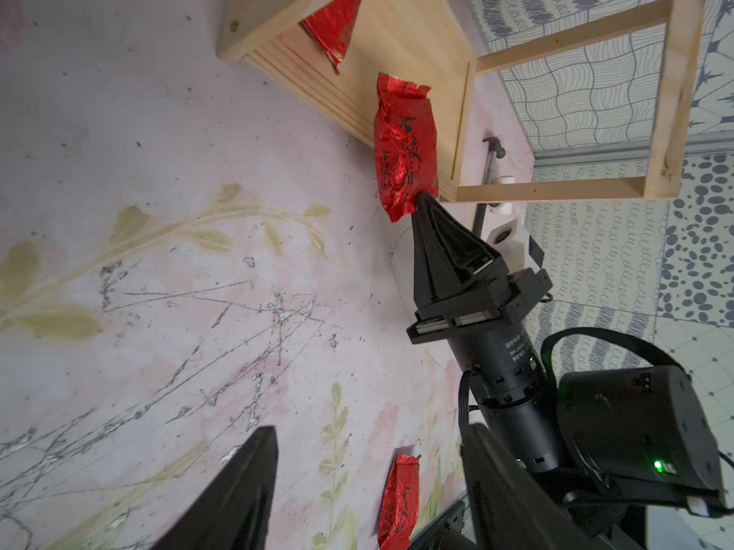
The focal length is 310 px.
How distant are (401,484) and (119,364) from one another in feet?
1.101

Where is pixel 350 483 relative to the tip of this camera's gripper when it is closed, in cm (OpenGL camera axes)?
(-1.9, -15.8, -23.6)

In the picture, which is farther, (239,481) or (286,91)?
(286,91)

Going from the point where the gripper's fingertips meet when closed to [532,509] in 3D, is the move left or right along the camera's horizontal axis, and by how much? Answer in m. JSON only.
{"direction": "right", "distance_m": 0.033}

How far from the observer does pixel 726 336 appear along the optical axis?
56.0 centimetres

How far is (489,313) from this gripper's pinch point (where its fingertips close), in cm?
12.9

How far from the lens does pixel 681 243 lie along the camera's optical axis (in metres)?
0.620

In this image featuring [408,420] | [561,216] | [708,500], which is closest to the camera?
[708,500]

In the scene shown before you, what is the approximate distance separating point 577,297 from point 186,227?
31.78 inches

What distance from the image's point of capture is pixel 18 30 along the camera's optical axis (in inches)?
4.99

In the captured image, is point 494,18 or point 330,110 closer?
point 330,110

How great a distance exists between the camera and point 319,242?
0.261 m

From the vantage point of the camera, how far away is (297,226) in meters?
0.243

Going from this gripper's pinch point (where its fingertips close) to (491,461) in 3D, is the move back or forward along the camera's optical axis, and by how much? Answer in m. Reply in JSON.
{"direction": "back", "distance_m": 0.018}

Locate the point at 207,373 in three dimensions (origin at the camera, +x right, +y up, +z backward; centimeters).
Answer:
(-10.4, -6.0, -20.4)

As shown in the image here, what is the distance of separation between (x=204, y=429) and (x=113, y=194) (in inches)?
5.70

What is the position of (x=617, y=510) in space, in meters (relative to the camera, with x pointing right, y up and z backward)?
(0.175, -0.154, -0.217)

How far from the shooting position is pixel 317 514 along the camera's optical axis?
0.981 ft

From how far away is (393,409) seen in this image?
0.383 metres

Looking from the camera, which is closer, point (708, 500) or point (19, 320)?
point (19, 320)

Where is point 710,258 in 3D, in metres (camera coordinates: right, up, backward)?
(0.666, 0.031, -0.590)

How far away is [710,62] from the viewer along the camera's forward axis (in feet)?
1.504

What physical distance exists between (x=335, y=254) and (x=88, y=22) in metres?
0.193

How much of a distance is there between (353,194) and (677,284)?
0.722 meters

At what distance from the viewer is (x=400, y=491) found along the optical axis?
0.378m

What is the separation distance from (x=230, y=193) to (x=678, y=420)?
0.277 meters

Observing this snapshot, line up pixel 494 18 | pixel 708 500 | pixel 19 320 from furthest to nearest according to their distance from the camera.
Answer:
pixel 494 18 → pixel 708 500 → pixel 19 320
